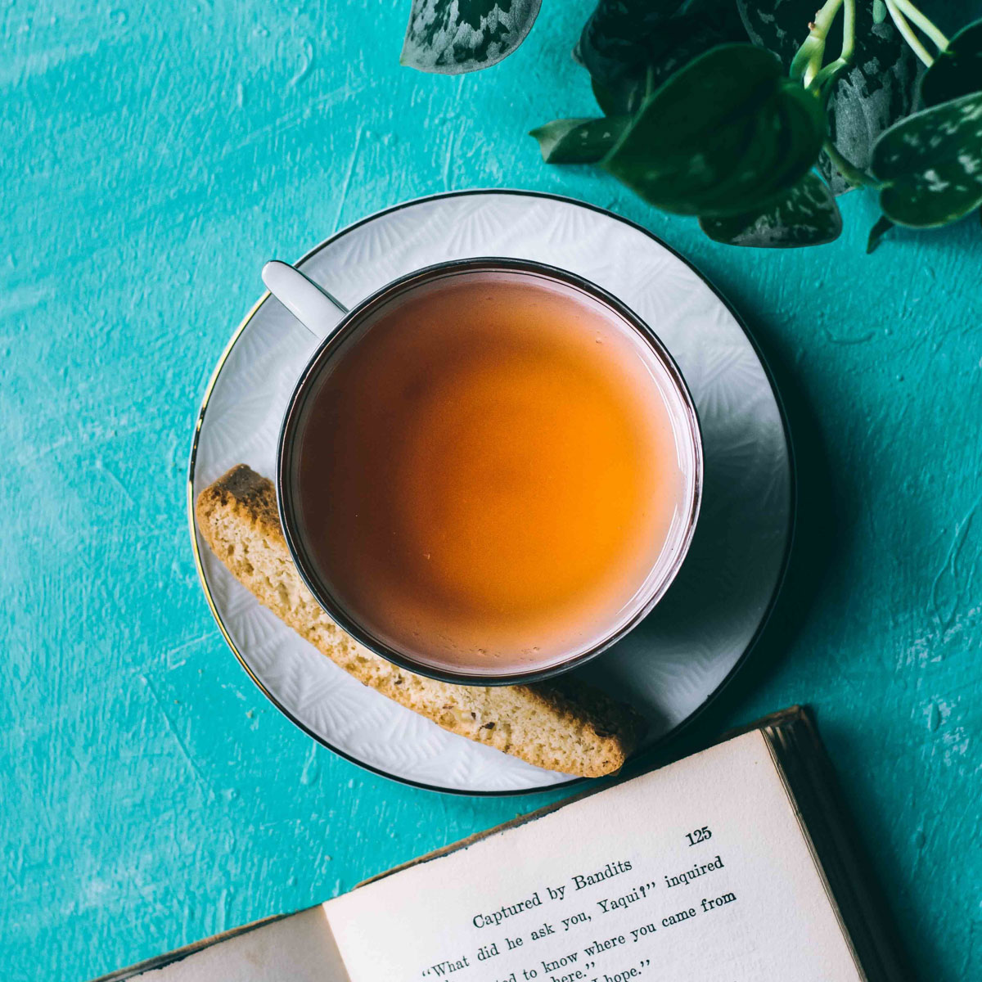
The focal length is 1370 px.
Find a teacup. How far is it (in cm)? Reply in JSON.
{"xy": [484, 467], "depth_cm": 33.7}
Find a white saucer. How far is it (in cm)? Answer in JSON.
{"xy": [709, 569], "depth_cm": 34.9}
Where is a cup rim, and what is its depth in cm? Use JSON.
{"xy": [337, 342], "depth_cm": 31.6}
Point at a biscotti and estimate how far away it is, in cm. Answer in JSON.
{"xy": [462, 711], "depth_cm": 35.3}
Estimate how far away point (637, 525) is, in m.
0.328
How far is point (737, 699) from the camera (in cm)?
36.8
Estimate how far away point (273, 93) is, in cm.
38.2
